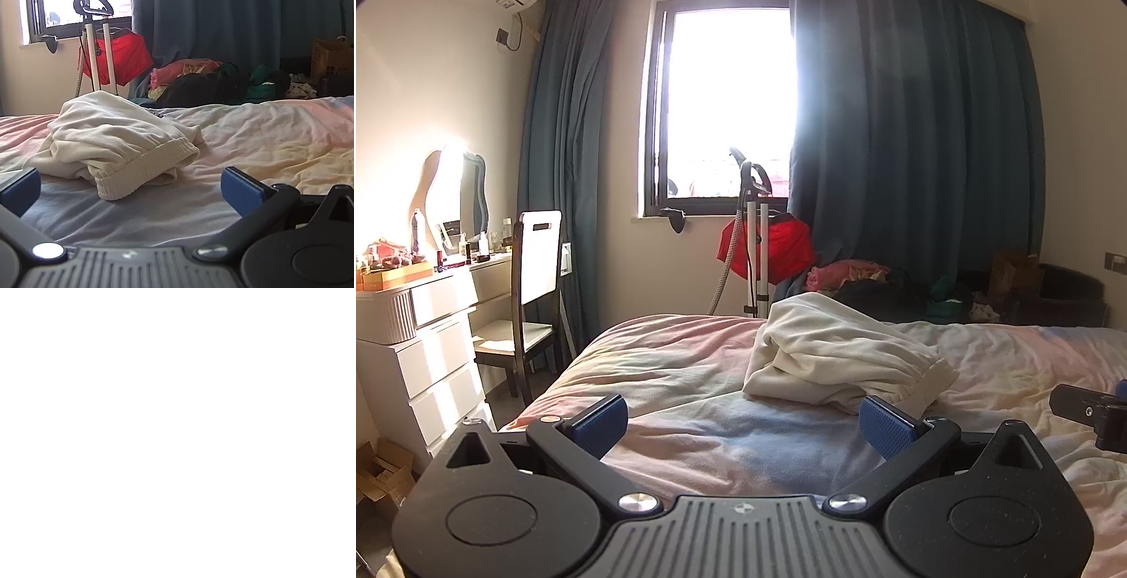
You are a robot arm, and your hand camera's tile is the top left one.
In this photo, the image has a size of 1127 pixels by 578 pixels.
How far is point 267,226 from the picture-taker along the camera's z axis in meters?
0.07

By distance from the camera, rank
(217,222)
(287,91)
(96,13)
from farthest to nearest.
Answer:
(287,91)
(96,13)
(217,222)

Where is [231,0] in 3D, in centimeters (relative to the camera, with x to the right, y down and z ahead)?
(36.9, -87.1, 158.3)

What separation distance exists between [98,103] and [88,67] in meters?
0.88

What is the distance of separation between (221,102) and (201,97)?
10.3cm

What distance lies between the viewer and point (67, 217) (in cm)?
38.3

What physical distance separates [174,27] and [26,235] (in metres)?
1.70

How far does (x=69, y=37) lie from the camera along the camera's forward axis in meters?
1.73

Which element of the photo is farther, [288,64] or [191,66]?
[288,64]

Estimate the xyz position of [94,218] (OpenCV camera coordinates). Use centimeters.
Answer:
(-11.5, 11.0, 38.4)

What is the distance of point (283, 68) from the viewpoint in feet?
5.69

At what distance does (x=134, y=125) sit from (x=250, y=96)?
3.012ft

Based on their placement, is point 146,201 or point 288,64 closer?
point 146,201

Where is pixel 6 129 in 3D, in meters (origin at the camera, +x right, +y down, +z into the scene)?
(-0.459, -0.030, 0.667)

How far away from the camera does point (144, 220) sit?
385mm

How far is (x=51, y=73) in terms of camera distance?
174.7 centimetres

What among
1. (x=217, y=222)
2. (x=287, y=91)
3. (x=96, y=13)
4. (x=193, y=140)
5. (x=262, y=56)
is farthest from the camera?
(x=262, y=56)

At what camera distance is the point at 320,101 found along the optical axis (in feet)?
2.55

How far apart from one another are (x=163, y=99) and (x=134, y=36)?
1.282ft

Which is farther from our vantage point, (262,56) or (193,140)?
(262,56)

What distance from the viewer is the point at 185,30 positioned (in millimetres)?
1610

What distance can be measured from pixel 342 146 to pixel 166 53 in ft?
4.24

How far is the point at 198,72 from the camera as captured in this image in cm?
136.7
